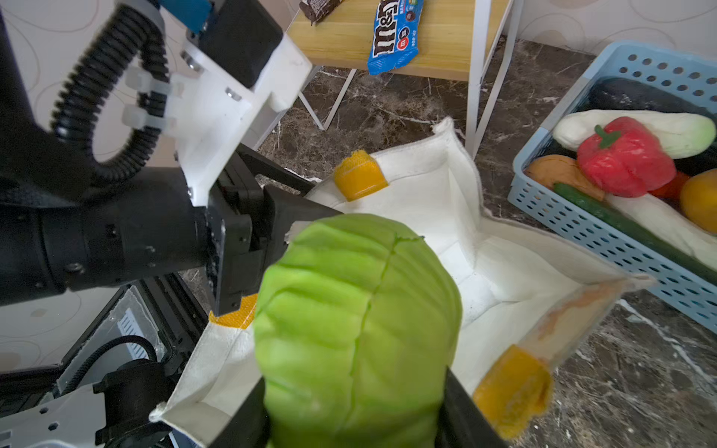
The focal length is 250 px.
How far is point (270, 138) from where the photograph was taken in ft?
1.822

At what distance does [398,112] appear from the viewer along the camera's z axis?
47.3 cm

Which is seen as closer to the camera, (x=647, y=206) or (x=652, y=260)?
(x=652, y=260)

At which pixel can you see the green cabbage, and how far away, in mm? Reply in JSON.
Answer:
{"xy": [357, 322], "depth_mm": 65}

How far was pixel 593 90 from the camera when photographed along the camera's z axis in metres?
0.328

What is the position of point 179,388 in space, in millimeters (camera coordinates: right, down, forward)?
(-147, 128, 205)

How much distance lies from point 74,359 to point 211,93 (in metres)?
0.734

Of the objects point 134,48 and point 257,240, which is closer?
point 134,48

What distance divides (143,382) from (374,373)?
38.4 cm

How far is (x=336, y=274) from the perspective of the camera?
0.071m

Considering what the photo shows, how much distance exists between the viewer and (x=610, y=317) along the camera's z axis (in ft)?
0.953

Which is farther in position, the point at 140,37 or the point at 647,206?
the point at 647,206

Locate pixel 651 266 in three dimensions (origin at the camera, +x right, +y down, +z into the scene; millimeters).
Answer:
(293, 41, 250)

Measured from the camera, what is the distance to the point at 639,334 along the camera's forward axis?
278 millimetres

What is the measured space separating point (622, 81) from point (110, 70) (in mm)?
487

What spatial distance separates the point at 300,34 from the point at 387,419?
43.8 centimetres

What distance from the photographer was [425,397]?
0.215ft

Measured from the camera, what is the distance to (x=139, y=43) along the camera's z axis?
3.69 inches
